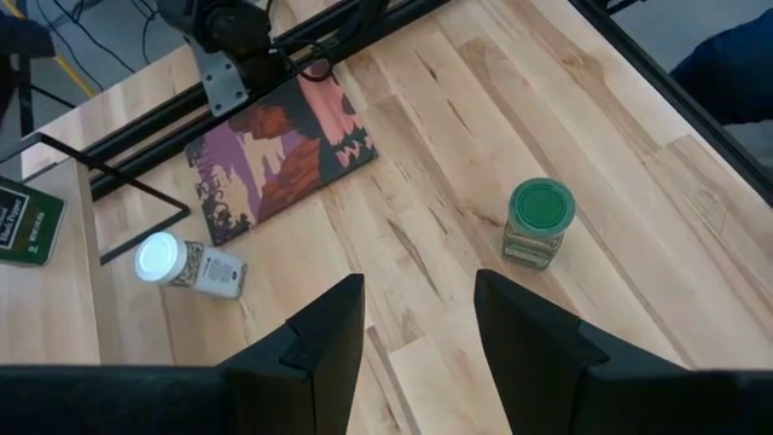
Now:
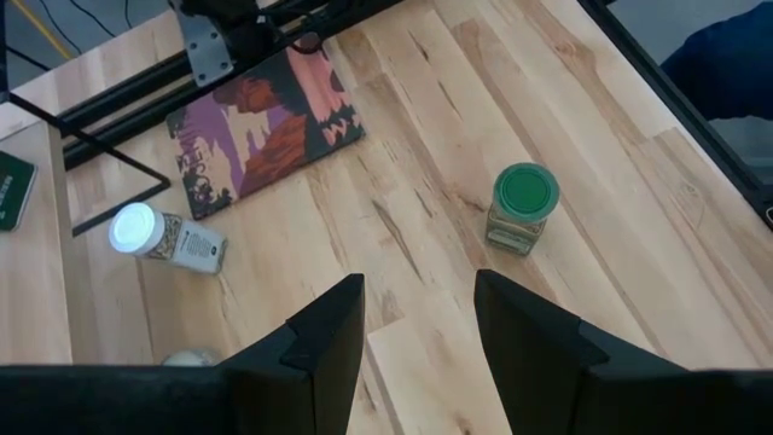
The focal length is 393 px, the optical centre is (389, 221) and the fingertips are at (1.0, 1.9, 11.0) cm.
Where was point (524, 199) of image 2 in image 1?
[541, 214]
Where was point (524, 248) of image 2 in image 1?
[543, 262]
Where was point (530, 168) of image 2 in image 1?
[545, 183]
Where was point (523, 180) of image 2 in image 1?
[539, 196]
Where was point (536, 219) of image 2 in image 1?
[554, 233]
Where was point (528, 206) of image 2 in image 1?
[545, 221]
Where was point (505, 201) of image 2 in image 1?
[521, 217]
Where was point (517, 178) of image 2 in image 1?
[532, 193]
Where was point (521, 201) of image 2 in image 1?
[537, 216]
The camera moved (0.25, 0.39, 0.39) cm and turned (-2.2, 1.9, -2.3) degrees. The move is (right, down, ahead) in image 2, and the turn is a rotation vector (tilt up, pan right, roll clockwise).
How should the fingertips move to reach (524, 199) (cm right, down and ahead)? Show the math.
Match in image 1: (541, 214)
Lens distortion: small
Without the rotation = (541, 214) rotated by (2.2, -1.9, 2.3) degrees = (527, 205)
Shift in y = 205 − 199 = 6 px, too small to triangulate
Depth ≈ 27.4 cm
Right of the camera = (x − centre x) × depth / focal length = (524 − 389) × 27.4 / 393 = 9.4 cm
Down from the camera = (y − centre y) × depth / focal length = (199 − 221) × 27.4 / 393 = -1.5 cm
Offset = (right, down, depth) − fingertips = (9.4, -1.5, 27.4) − (1.0, 1.9, 11.0) = (8.4, -3.4, 16.4) cm
Between the fingers? no
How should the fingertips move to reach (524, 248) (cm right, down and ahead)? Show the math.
Match in image 1: (543, 262)
Lens distortion: small
Without the rotation = (543, 262) rotated by (2.2, -1.9, 2.3) degrees = (526, 252)
Shift in y = 252 − 248 = 4 px, too small to triangulate
Depth ≈ 33.4 cm
Right of the camera = (x − centre x) × depth / focal length = (524 − 389) × 33.4 / 393 = 11.5 cm
Down from the camera = (y − centre y) × depth / focal length = (248 − 221) × 33.4 / 393 = 2.3 cm
Offset = (right, down, depth) − fingertips = (11.5, 2.3, 33.4) − (1.0, 1.9, 11.0) = (10.5, 0.4, 22.4) cm
Between the fingers? no
